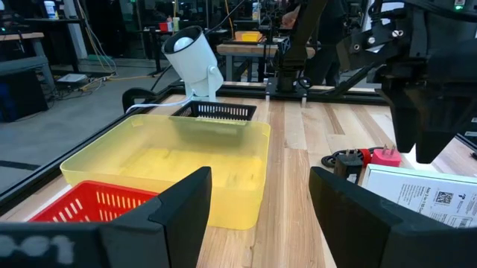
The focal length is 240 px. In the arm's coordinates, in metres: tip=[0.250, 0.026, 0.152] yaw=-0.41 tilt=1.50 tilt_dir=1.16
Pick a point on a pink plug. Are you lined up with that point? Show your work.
Pink plug: pixel (384, 156)
Where the gripper would land if it went straight down: below the image
Gap right in the image ≈ 0.216 m
Gap up in the image ≈ 0.240 m
Image right, in the arm's axes = (cos(yaw), sin(yaw)) = (cos(-0.41), sin(-0.41)) = (0.917, -0.399)
Image up, in the arm's axes = (-sin(yaw), cos(yaw)) = (0.399, 0.917)
Move = gap right * image right + gap up * image up = 0.216 * (0.917, -0.399) + 0.240 * (0.399, 0.917) = (0.294, 0.134) m
New position = tip + move = (0.250, 0.026) + (0.294, 0.134) = (0.544, 0.160) m
Distance to move = sqrt(0.294^2 + 0.134^2) = 0.323 m
Lined up (within 0.02 m)? 0.323 >= 0.02, so no
